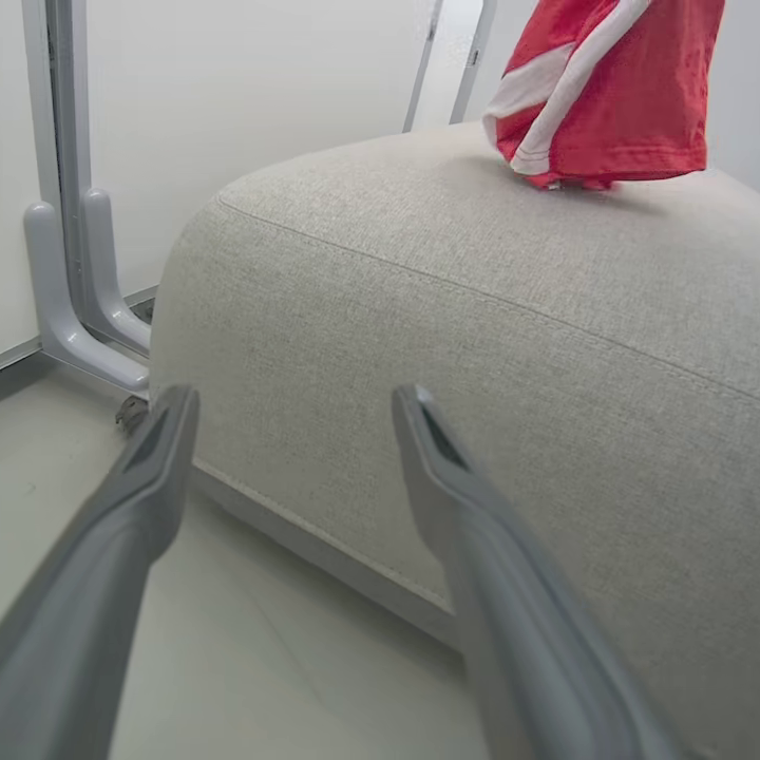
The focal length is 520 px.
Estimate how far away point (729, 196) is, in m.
0.498
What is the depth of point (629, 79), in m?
0.351
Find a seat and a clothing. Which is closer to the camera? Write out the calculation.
Seat: at (585, 349), depth ≈ 27.3 cm
Clothing: at (601, 95), depth ≈ 36.0 cm
Comparison: 27.3 < 36.0
Closer to the camera: seat
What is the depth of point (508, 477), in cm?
29.9
